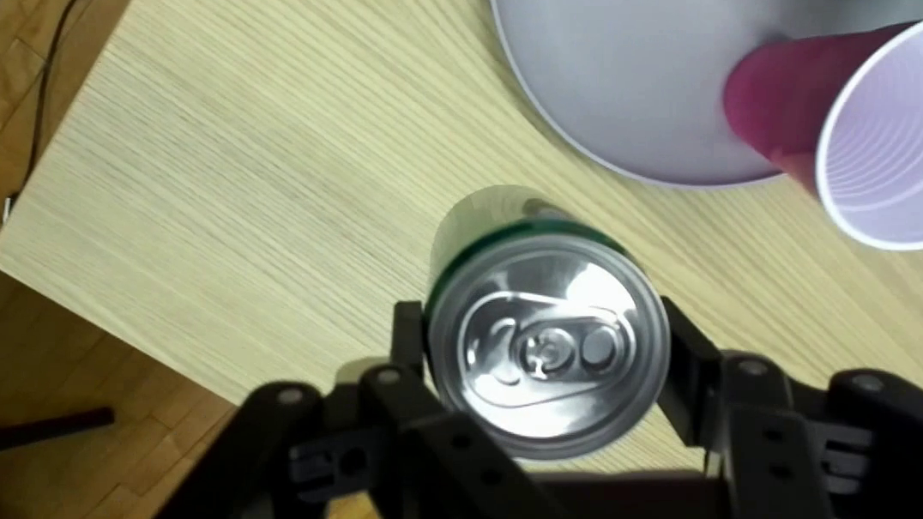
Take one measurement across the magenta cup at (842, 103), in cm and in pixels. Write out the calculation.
Physical size ≈ 8.4 cm
Edges: (842, 35), (842, 229)
Size in the image = 229 - 35 = 194 px
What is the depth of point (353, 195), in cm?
37.5
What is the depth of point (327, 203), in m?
0.377
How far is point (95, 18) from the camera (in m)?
1.025
